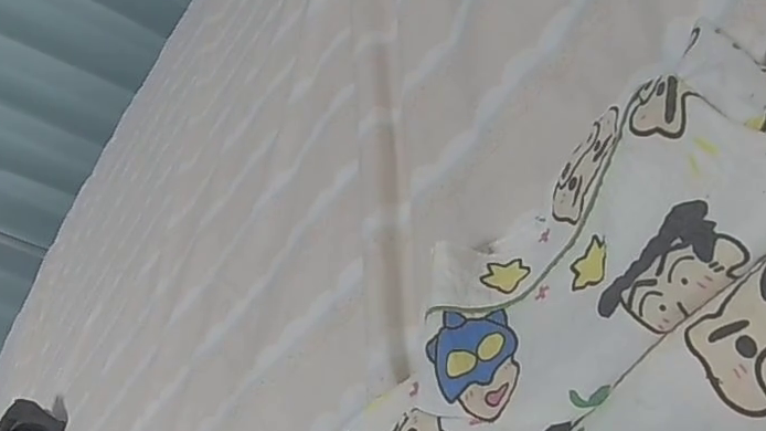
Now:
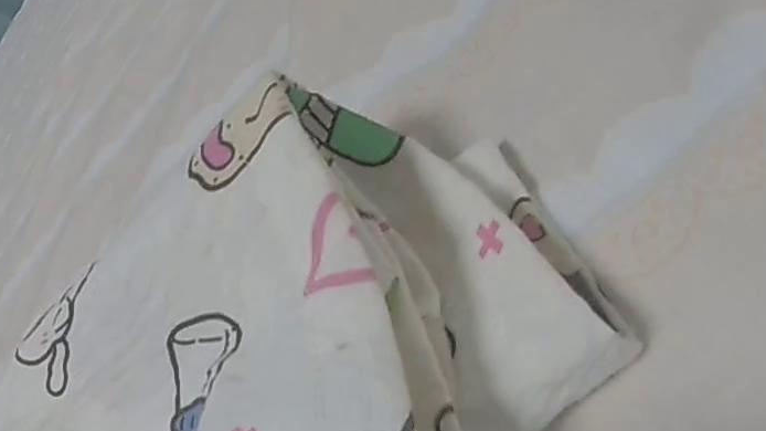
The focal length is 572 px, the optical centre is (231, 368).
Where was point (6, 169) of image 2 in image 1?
[121, 312]
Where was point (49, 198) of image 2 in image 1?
[169, 354]
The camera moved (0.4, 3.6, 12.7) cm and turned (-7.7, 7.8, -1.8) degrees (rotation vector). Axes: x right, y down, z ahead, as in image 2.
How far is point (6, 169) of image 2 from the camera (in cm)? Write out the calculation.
Same point in image 1: (121, 312)
Lens distortion: too large to triangulate
Depth ~ 58.2 cm
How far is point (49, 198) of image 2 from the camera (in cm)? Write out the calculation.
Same point in image 1: (169, 354)
Lens distortion: too large to triangulate
Depth ~ 40.8 cm
